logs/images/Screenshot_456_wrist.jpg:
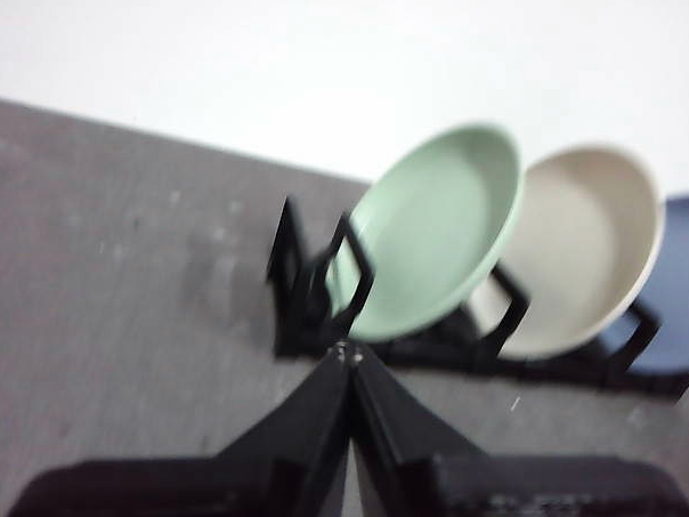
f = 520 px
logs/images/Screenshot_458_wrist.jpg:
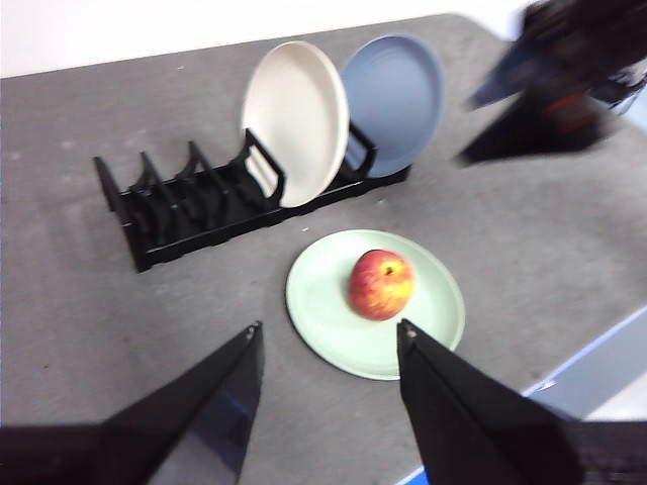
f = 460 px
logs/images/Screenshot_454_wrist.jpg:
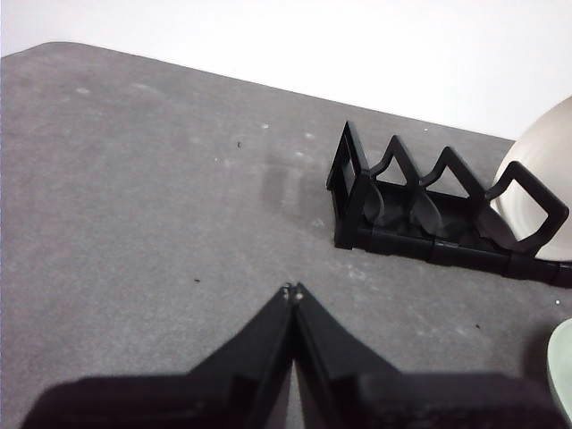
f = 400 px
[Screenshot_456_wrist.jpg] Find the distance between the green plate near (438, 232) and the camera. ~42.7cm
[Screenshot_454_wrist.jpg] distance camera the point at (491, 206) ~44.9cm
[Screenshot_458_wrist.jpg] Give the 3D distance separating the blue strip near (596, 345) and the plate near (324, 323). ~32.4cm
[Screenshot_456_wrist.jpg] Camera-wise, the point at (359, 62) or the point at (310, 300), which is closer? The point at (310, 300)
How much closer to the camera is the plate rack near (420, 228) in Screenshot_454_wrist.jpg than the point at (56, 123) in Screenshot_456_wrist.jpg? 25.6cm
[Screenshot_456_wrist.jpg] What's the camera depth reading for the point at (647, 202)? ~39.1cm
